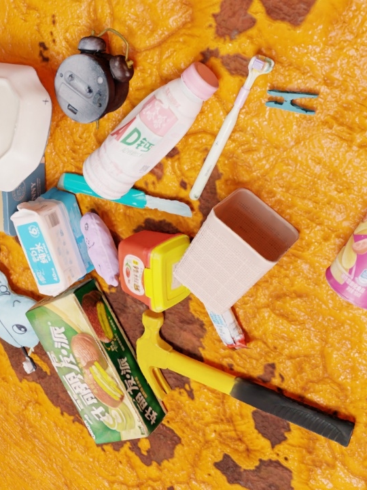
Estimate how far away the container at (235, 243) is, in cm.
72.5
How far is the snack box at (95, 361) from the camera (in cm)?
93.7
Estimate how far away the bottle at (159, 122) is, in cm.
74.1
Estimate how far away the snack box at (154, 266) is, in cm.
80.4
